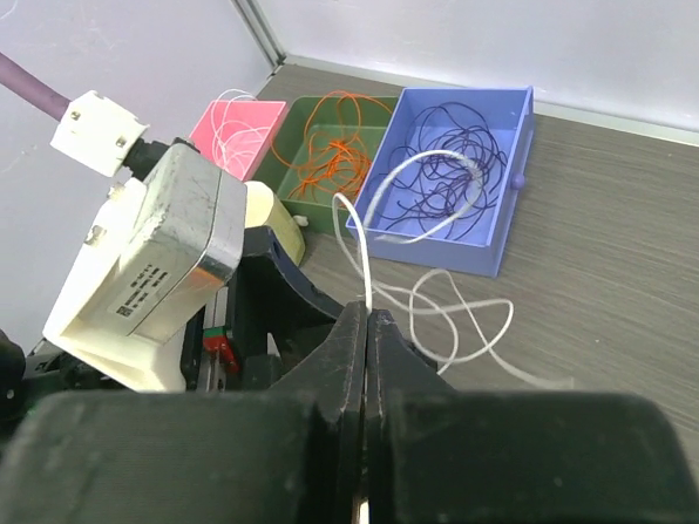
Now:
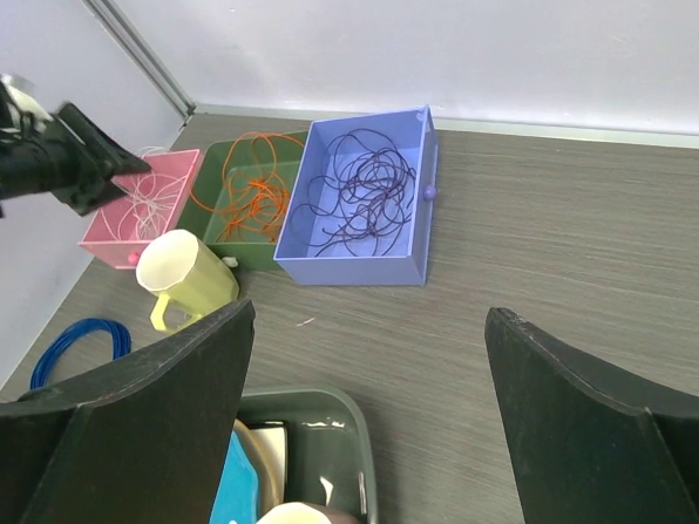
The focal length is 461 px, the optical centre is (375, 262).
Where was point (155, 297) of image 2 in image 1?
hidden
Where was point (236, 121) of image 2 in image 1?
[324, 77]
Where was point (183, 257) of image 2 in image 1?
[257, 209]
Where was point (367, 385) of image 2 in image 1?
hidden
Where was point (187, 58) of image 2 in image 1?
[285, 5]
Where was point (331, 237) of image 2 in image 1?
[405, 212]
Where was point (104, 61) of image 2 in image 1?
[206, 0]
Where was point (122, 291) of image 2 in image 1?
hidden
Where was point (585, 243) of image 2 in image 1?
[684, 263]
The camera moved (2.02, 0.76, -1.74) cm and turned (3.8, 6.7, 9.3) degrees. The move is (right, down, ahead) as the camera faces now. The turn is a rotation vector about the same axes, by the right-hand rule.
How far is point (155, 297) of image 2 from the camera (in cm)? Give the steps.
Same point in image 1: hidden, so can't triangulate
Estimated depth ≈ 66.3 cm
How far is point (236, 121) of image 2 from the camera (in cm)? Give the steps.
Same point in image 1: (324, 77)
Lens distortion: small
Without the rotation = (324, 77) rotated by (-3.8, -6.7, -9.3) degrees = (243, 123)
Parallax in x = 243 − 236 = 7 px, too small to triangulate
Estimated depth ≈ 82.5 cm
